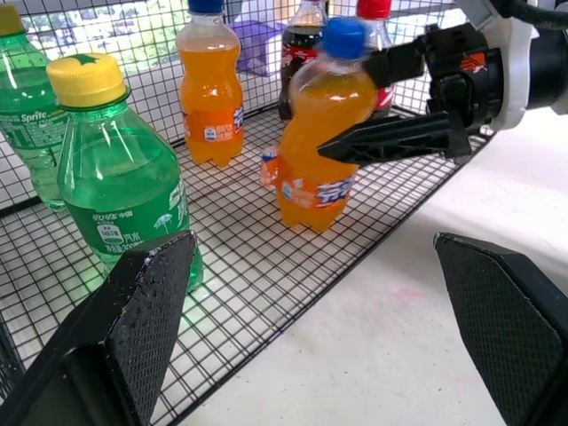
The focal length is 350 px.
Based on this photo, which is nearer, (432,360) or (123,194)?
(123,194)

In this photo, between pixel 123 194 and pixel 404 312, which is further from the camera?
pixel 404 312

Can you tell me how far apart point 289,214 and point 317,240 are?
0.032 meters

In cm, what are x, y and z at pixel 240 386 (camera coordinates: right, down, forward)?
(-2.6, 10.1, 20.4)

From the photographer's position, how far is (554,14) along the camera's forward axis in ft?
0.489

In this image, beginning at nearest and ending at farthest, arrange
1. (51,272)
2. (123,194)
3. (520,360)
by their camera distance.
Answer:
(520,360) → (123,194) → (51,272)

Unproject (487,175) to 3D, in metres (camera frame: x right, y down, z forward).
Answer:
(0.219, -0.042, 0.374)

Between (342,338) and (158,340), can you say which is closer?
(158,340)

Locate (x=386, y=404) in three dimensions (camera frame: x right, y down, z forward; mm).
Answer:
(58, 108, 197)

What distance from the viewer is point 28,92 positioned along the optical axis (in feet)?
0.836

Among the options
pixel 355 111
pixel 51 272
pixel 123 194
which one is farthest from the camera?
pixel 51 272

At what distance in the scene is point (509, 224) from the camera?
0.315 m

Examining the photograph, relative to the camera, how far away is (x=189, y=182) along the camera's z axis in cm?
36.6

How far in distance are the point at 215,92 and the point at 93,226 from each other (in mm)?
203

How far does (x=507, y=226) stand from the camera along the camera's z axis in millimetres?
313

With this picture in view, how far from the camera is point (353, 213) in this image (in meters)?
0.328

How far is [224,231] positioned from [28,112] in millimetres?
173

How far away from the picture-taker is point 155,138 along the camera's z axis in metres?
0.187

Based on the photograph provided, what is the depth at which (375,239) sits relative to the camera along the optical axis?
300 millimetres

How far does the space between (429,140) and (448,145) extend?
12mm

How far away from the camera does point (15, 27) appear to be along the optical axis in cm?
24.4

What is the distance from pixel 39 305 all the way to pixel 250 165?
232 mm

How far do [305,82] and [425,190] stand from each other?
0.635 feet
